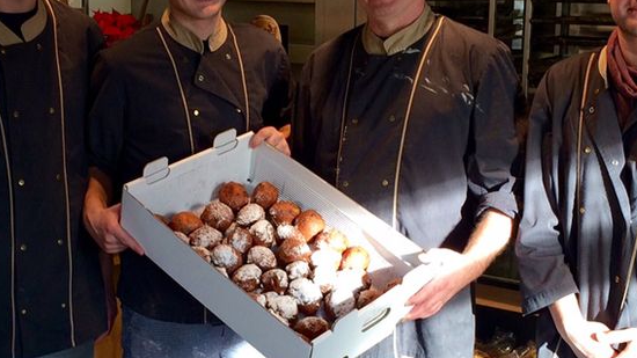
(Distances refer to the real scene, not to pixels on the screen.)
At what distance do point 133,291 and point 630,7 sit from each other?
4.33ft

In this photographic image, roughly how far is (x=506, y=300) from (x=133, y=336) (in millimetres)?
1230

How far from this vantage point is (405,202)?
2217 mm

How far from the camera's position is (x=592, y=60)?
2.25 metres

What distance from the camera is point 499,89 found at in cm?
224

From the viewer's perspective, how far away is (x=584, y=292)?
7.13 feet

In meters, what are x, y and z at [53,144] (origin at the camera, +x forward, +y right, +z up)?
(2.33, -0.62, 0.08)

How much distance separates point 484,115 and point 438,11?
277 cm

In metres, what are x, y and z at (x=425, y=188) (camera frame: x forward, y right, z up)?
(2.22, 0.24, -0.02)

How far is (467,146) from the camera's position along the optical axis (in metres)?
2.25

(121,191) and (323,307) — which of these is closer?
(323,307)

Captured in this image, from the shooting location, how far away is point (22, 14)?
2363 mm

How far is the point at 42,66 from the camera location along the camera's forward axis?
7.67ft

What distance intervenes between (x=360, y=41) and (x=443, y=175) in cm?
39

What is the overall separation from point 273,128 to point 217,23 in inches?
12.0

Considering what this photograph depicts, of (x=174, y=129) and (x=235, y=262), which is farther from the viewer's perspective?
(x=174, y=129)

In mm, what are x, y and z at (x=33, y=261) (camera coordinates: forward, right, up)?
(2311, -667, -193)

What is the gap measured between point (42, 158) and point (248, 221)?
1.83ft

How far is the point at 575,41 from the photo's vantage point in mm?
4531

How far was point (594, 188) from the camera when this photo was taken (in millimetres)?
2140
